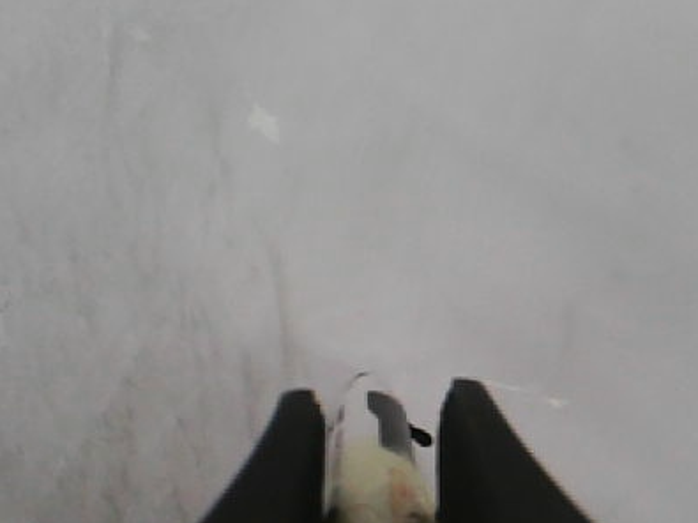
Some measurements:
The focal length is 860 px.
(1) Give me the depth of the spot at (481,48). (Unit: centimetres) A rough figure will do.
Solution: 19 centimetres, roughly.
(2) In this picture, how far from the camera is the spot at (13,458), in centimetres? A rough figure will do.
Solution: Approximately 23 centimetres.
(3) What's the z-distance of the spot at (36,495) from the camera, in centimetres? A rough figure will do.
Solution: The depth is 23 centimetres.
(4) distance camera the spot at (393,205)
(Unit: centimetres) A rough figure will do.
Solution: It's 20 centimetres away.
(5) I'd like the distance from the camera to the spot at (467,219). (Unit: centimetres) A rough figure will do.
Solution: Approximately 19 centimetres.
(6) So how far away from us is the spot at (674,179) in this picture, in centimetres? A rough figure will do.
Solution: It's roughly 17 centimetres from the lens.
